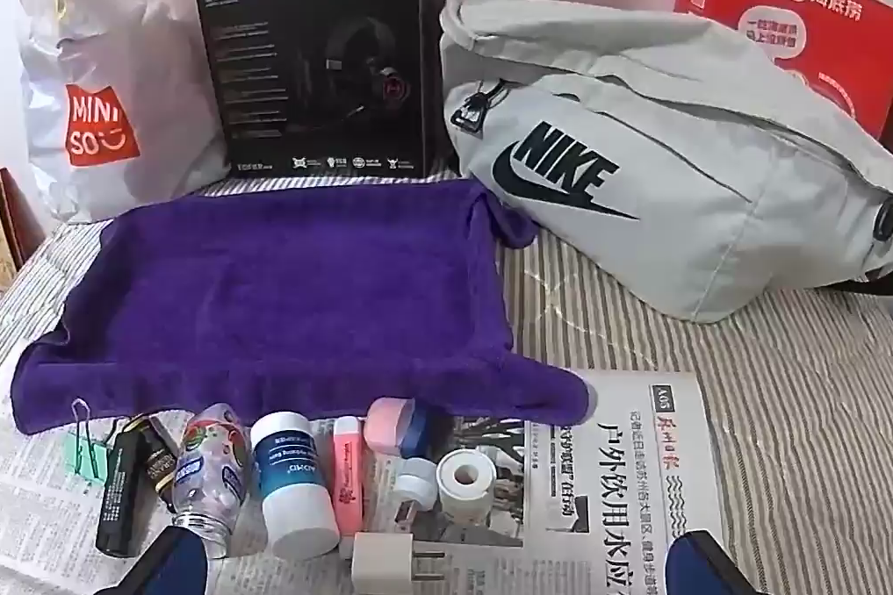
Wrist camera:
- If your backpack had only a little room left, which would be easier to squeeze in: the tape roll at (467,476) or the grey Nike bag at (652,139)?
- the tape roll
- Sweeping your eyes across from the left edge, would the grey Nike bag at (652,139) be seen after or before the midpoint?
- after
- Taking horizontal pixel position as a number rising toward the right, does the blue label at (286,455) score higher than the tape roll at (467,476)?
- no
